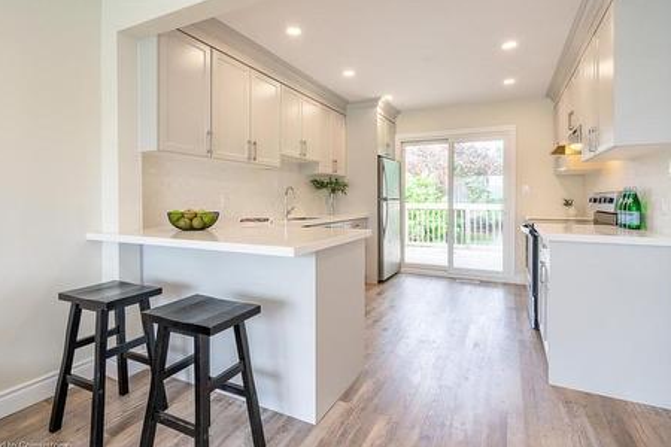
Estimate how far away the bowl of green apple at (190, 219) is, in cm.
215.2
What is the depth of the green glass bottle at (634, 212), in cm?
245.5
